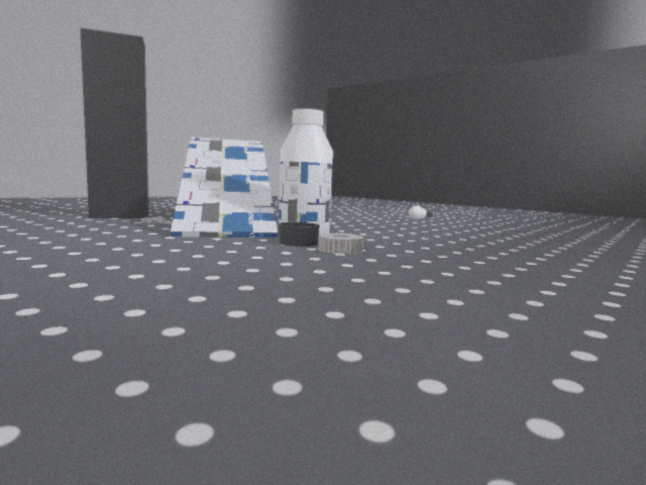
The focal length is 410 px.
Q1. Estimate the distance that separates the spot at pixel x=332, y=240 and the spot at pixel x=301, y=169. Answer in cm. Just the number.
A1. 10

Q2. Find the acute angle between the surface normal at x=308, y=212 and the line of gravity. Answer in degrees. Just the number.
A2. 90

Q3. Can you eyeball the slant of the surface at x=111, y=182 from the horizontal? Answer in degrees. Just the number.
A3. 90

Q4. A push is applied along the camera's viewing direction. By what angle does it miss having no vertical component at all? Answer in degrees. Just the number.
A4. 9

